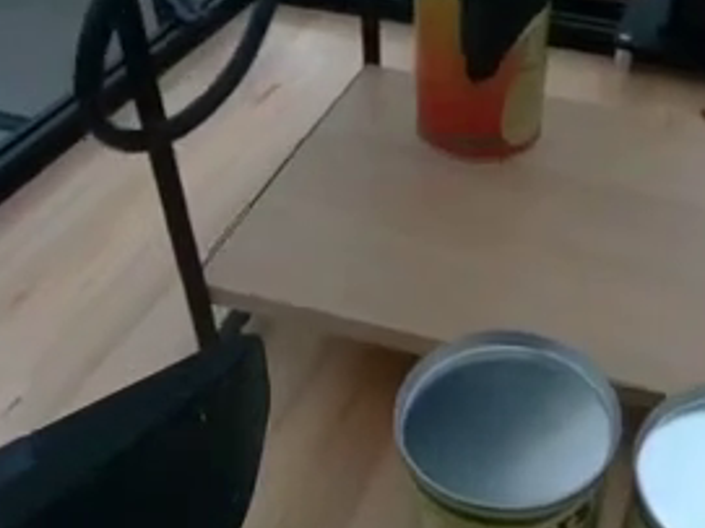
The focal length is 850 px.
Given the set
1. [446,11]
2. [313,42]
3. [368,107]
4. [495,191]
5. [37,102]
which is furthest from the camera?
[37,102]

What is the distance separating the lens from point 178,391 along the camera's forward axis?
0.091m

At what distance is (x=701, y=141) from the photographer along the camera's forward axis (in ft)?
1.435

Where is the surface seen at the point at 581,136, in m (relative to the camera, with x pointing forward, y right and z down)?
(0.449, 0.126, -0.070)

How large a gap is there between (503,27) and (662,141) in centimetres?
13.8

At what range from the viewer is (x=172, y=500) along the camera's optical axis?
0.281 feet

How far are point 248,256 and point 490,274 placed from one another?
0.110m

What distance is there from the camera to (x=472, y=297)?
362mm

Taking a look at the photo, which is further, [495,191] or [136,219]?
[136,219]

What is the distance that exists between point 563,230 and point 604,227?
20mm

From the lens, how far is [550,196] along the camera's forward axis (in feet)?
1.350

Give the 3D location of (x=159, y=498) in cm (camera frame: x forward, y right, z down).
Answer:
(8.3, -1.7, 2.2)

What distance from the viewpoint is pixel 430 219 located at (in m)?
0.405

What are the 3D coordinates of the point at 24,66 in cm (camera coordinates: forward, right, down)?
(249.9, -88.5, -54.9)

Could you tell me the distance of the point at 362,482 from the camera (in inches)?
13.89

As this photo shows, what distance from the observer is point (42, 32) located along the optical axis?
267.0 centimetres

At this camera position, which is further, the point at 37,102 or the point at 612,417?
the point at 37,102

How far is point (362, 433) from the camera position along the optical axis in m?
0.372

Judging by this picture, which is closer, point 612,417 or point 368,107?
point 612,417

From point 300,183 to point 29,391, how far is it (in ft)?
0.506

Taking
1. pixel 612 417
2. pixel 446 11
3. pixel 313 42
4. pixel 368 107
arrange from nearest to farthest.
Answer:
pixel 612 417 → pixel 446 11 → pixel 368 107 → pixel 313 42

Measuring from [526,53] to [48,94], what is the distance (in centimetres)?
218.6

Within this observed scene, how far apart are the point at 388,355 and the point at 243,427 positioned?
30.5 centimetres
